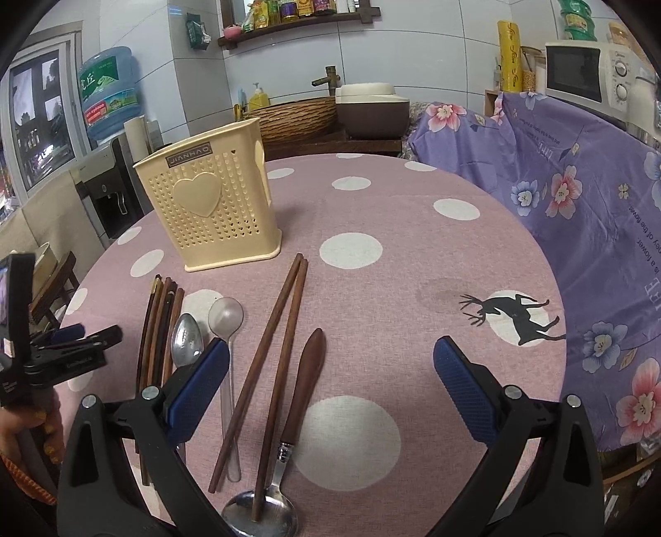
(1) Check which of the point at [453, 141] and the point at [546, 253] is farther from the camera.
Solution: Probably the point at [453, 141].
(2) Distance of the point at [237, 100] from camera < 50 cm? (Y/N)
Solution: N
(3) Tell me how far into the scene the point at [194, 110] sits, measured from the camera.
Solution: That's 80.2 cm.
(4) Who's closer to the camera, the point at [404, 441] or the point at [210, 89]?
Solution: The point at [404, 441] is in front.
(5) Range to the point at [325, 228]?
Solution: I'd say 33.0 cm.
